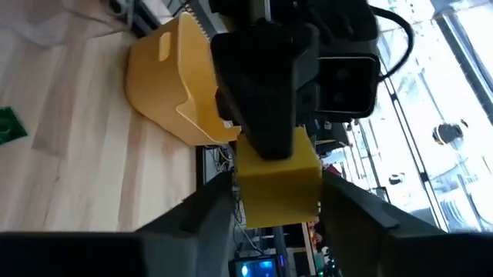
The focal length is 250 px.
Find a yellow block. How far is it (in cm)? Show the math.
Pixel: (280, 184)
Opposite edges: (238, 182), (320, 172)
Apparent span = √((320 - 238)² + (182 - 172)²) = 83 px
Actual span ≈ 3.2 cm
Depth = focal length × actual span / apparent span = 250 × 3.2 / 83 = 9.6 cm
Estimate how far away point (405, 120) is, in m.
4.07
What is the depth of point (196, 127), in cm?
50.5
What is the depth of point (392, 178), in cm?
396.3
